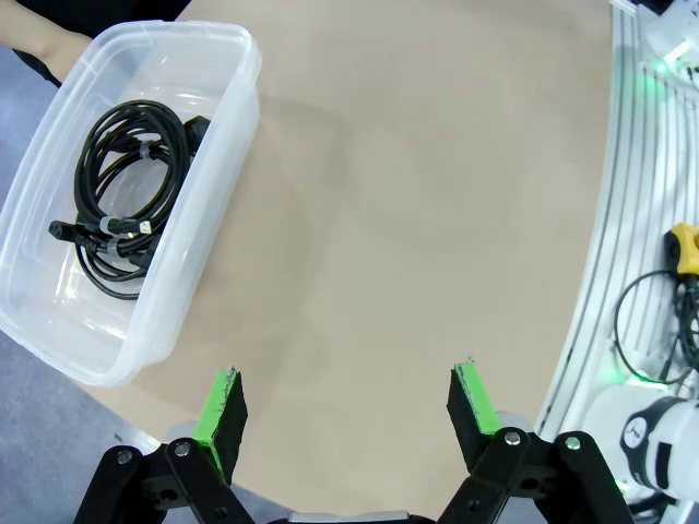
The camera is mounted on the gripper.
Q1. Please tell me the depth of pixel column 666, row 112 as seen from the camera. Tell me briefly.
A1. 56.2 centimetres or so.

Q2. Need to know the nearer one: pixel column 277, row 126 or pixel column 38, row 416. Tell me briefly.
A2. Pixel column 277, row 126 is closer to the camera.

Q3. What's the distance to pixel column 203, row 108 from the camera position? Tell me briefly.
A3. Close to 40.3 centimetres.

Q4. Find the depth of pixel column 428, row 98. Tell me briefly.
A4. Depth: 40.7 centimetres.

